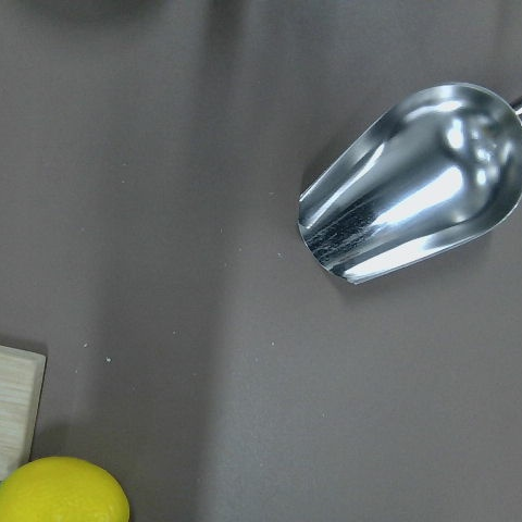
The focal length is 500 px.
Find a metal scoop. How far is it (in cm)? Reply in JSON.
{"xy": [437, 173], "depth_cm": 32.0}
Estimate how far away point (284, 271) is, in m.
0.351
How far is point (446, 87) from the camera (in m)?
0.307
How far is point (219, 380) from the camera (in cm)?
35.5
